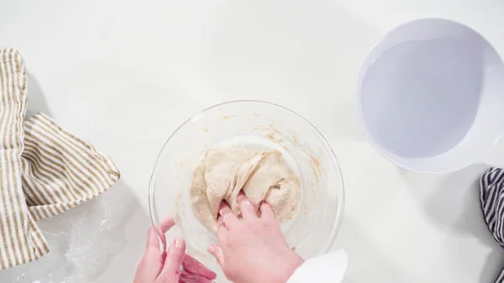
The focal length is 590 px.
Question: Can the hand, opened 500 millimetres, get around the clear glass bowl rim?
Answer: Yes

Question: How long is the dough ball in bowl at x=244, y=178 in reality? [mm] Reply in plain English.
Answer: around 150 millimetres

